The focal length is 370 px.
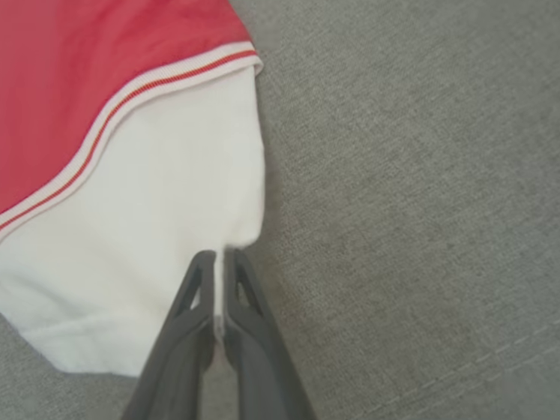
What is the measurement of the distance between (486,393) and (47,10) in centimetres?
25.7

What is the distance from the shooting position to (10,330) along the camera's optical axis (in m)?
0.142

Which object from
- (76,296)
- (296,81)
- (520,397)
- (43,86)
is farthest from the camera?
(43,86)

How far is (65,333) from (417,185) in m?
0.143

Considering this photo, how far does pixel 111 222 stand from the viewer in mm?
144

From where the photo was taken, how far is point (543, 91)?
130 mm

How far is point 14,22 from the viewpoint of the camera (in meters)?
0.195

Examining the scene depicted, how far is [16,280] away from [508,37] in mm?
208

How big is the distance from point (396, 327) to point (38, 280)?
0.455 ft

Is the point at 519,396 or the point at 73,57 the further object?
the point at 73,57

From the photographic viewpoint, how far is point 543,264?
0.117 metres

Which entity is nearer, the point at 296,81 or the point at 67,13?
the point at 296,81

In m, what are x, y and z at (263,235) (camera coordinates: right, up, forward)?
(-0.006, -0.010, 0.137)

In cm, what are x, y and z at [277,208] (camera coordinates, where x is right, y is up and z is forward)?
(-0.1, 0.0, 13.7)

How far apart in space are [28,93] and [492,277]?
0.218m

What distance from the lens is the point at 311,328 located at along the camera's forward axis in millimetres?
125

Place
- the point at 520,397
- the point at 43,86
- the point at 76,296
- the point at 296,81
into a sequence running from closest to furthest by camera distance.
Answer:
1. the point at 520,397
2. the point at 76,296
3. the point at 296,81
4. the point at 43,86

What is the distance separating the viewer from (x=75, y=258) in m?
0.140

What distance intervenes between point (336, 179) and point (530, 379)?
0.282ft

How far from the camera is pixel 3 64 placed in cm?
18.9

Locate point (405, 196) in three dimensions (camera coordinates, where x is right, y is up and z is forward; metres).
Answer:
(0.041, 0.004, 0.129)

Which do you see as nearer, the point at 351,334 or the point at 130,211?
the point at 351,334

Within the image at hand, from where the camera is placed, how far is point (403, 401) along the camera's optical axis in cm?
11.6
